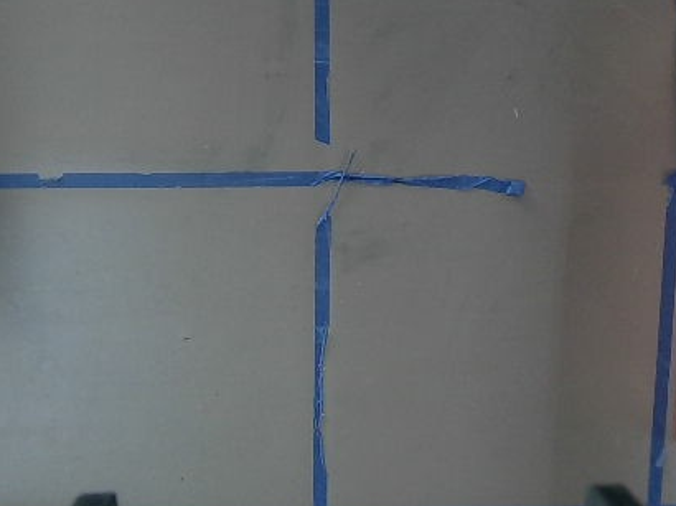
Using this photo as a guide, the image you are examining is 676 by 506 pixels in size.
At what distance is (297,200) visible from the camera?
0.51 metres

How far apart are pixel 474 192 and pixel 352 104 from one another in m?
0.10

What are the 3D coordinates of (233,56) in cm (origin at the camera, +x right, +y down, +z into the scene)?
(-6.8, -12.7, 48.9)

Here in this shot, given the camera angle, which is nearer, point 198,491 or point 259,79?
point 259,79

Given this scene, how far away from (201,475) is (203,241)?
0.536 ft

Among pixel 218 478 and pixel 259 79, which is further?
pixel 218 478

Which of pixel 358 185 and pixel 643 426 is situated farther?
pixel 643 426

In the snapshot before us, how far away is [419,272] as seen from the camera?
0.52 meters

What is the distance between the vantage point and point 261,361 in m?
0.52

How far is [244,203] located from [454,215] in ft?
0.46

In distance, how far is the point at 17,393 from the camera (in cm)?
51.2

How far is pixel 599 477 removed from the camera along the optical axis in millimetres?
550

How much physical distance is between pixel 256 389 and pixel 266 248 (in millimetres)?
98

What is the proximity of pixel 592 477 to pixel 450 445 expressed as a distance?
0.336ft

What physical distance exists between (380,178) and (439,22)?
0.11 metres

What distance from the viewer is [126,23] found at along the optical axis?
1.578 ft

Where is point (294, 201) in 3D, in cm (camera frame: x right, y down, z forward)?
(-2.9, -3.4, 50.6)

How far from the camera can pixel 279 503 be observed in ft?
1.76

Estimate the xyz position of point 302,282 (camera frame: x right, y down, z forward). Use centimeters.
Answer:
(-2.4, 2.0, 51.4)

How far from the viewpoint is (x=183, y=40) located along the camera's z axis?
48.5cm

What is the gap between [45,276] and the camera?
502 mm
